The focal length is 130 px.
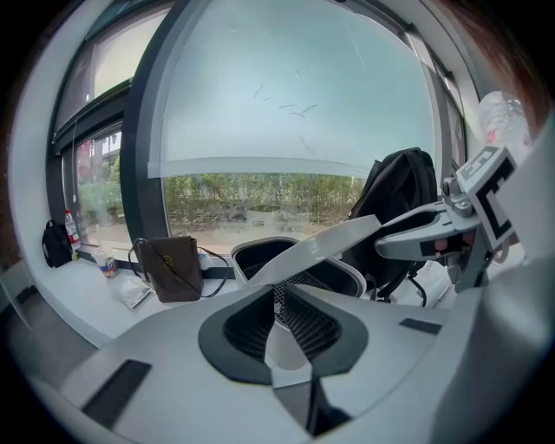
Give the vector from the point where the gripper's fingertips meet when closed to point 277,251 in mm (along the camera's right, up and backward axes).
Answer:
(-14, -29, -229)

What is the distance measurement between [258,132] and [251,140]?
1.49 inches

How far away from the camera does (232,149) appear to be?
1.212 ft

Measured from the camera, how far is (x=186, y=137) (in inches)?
12.91

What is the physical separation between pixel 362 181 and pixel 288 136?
361mm

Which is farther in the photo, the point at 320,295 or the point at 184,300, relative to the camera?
the point at 184,300

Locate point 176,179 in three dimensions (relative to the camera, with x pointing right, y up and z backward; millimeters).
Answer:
(-351, 143, -369)

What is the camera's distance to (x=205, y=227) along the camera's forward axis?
447mm

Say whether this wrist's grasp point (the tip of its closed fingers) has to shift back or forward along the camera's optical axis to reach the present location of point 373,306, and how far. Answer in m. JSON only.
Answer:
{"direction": "back", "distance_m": 0.053}

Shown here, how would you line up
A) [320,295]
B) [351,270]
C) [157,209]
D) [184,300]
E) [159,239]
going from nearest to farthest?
1. [320,295]
2. [351,270]
3. [159,239]
4. [184,300]
5. [157,209]

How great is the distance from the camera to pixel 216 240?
18.50 inches

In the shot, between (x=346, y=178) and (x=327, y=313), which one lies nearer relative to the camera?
(x=327, y=313)

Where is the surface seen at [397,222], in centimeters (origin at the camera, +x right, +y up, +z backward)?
(17.0, -0.2, -15.2)

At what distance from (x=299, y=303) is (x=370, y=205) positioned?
358mm

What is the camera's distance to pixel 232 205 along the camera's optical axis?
44.2 cm

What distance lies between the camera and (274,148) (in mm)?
391

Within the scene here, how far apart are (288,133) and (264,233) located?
0.366 meters

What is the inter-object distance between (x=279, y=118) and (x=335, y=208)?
0.399 m

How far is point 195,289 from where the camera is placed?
31.5 centimetres

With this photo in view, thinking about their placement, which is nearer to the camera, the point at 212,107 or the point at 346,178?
the point at 212,107

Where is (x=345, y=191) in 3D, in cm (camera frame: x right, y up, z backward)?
(27.6, 12.3, -50.6)

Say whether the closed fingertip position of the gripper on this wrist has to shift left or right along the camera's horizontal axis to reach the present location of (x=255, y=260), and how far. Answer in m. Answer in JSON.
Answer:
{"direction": "left", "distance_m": 0.066}

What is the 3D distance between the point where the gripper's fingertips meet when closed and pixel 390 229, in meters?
0.162

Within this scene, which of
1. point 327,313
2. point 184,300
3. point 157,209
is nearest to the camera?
point 327,313

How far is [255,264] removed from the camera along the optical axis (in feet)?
1.013

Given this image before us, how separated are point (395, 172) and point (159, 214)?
728 mm

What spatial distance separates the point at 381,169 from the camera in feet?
1.048
